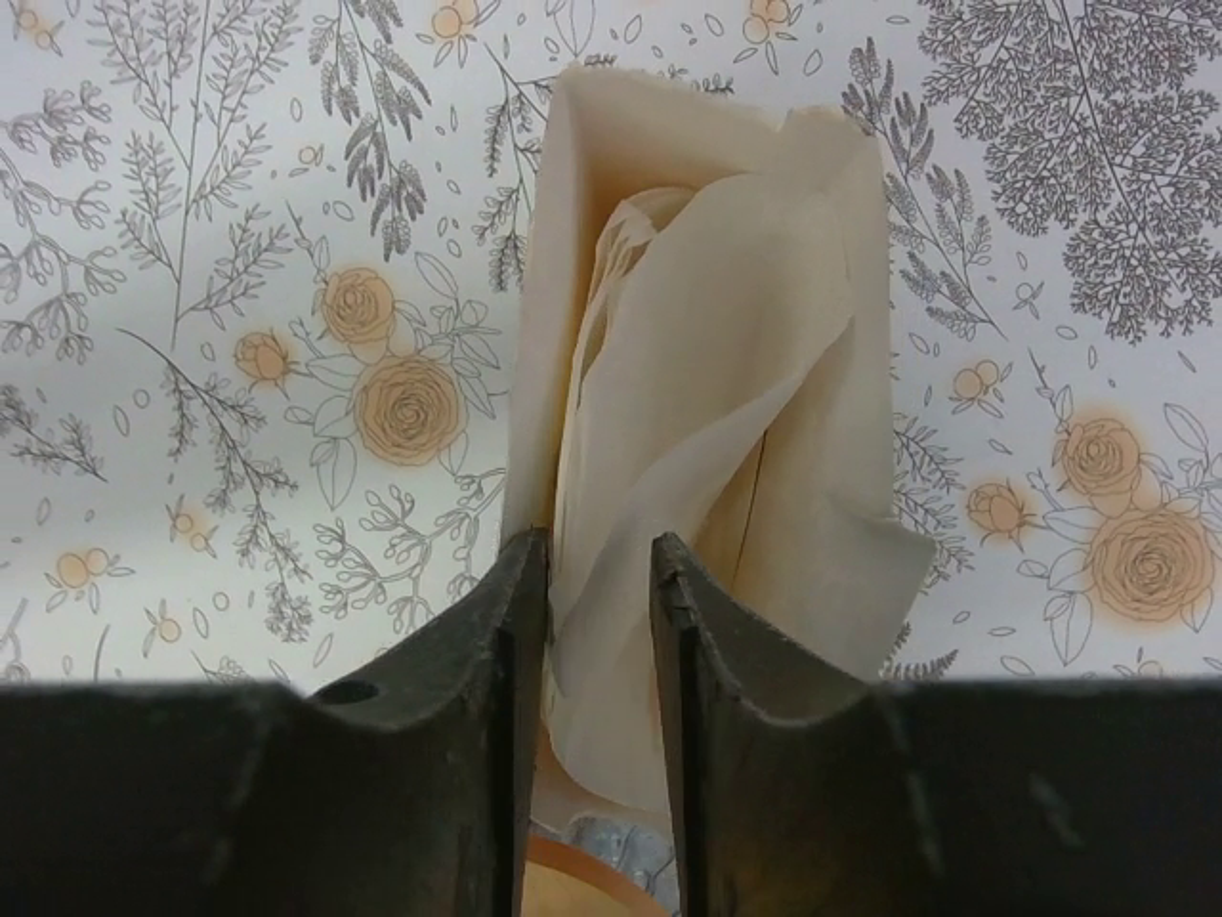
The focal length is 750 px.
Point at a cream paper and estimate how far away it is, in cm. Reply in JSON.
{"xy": [701, 396], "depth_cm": 14.9}
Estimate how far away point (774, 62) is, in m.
0.26
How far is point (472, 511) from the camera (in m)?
0.27
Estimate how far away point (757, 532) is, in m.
0.16
